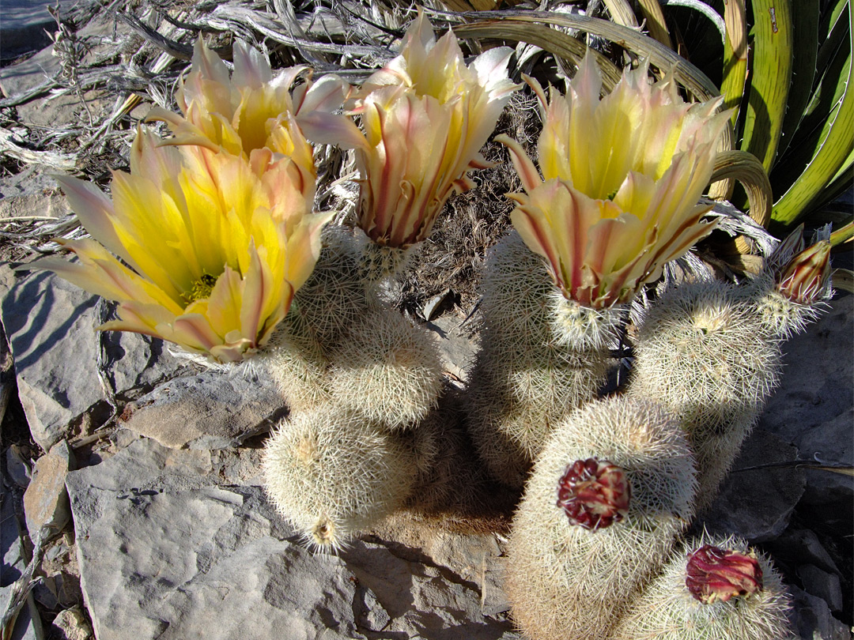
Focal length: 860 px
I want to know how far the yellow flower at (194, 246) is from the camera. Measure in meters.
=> 0.30 m.
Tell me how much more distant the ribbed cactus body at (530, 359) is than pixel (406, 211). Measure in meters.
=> 0.05 m.
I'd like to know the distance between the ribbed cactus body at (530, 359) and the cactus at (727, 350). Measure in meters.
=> 0.08 m.
